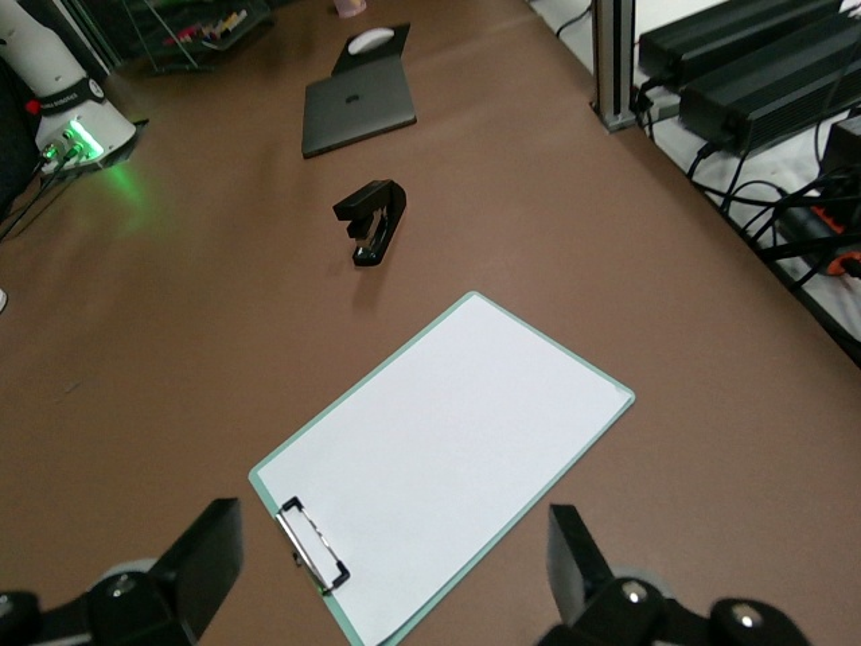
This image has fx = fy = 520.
**Question:** What's the along-axis gap between the gripper tips and the clipboard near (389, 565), in millimeters?
**Answer:** 235

**Question:** How should I move — left/right, up/down — so the gripper aims at the clipboard, in millimeters? Count right and down as positive.
**Answer:** (-22, +161)

